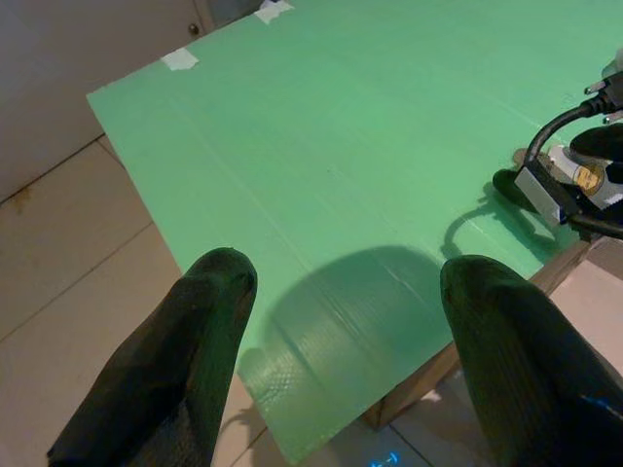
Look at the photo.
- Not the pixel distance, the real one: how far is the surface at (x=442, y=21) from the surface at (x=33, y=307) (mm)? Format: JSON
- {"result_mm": 933}
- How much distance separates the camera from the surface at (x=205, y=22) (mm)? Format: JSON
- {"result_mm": 1061}
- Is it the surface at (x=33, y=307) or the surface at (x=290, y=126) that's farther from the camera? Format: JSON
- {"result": "surface at (x=33, y=307)"}
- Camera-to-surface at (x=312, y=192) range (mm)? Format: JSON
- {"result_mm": 332}
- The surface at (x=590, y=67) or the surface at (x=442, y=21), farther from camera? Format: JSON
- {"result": "surface at (x=442, y=21)"}
